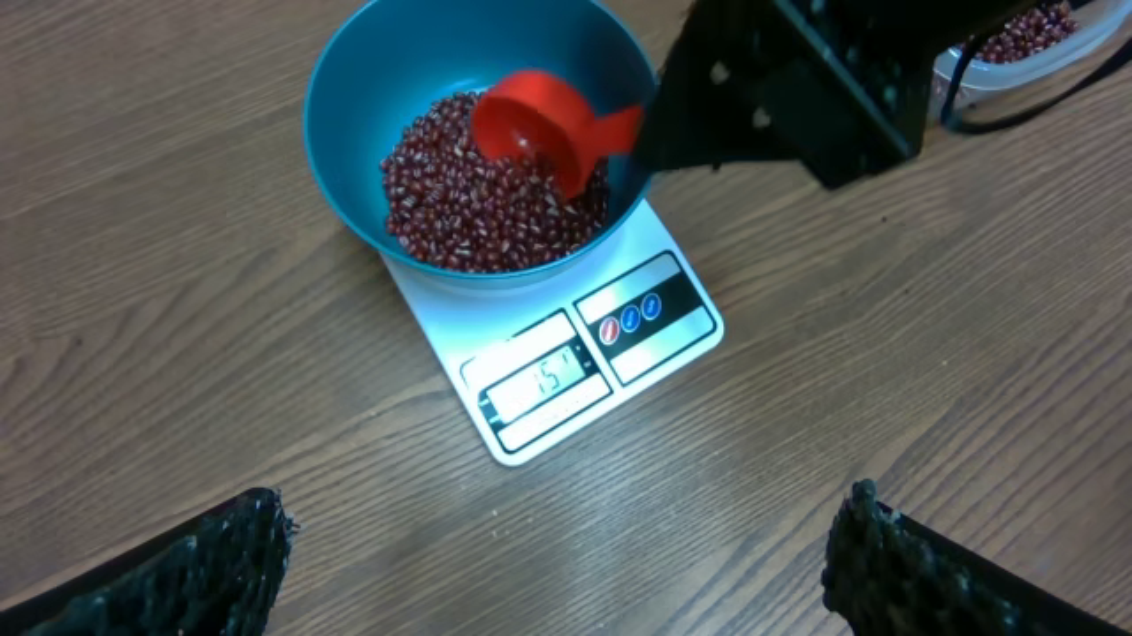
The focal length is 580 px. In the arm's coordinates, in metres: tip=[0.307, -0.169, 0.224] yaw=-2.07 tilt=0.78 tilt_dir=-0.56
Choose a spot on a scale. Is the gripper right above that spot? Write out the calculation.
Scale: at (602, 354)
Spot straight below the gripper: (538, 512)
Offset right in the picture ≈ 0.033 m
Offset up in the picture ≈ 0.085 m
Picture right, in the arm's axes = (cos(yaw), sin(yaw)) = (cos(-2.07), sin(-2.07)) = (-0.479, -0.878)
Picture up, in the arm's axes = (-sin(yaw), cos(yaw)) = (0.878, -0.479)
Move = offset right · picture right + offset up · picture up = 0.033 · (-0.479, -0.878) + 0.085 · (0.878, -0.479) = (0.059, -0.070) m
Target = tip + move = (0.307, -0.169) + (0.059, -0.070) = (0.366, -0.239) m
Distance to move = √(0.059² + (-0.070)²) = 0.092 m
Lined up (within 0.02 m)? 0.092 ≥ 0.02, so no
